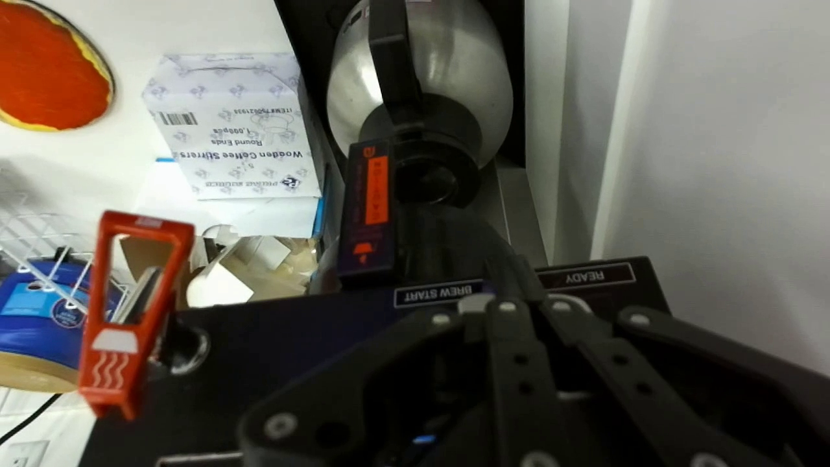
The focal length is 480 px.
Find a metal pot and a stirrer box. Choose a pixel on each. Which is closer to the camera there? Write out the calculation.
Metal pot: at (447, 59), depth ≈ 38.2 cm
Stirrer box: at (236, 137), depth ≈ 48.3 cm
Depths: 38.2 < 48.3
Answer: metal pot
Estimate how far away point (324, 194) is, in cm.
56.7
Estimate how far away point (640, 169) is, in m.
0.367
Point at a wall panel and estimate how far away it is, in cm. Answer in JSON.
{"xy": [714, 130], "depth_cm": 26.1}
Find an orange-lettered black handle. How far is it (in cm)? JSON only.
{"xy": [369, 207], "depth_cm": 21.3}
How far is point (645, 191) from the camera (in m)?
0.367
